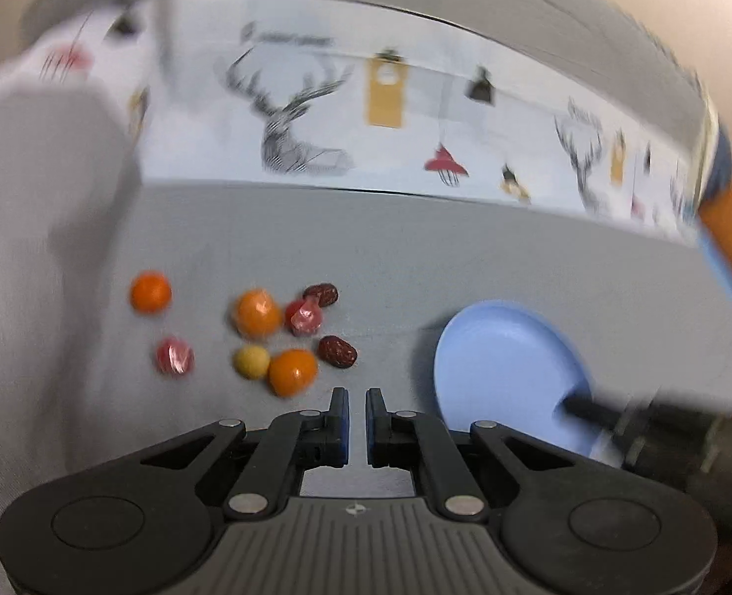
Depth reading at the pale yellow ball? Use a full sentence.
From the viewpoint of this photo, the pale yellow ball is 26.8 cm away.
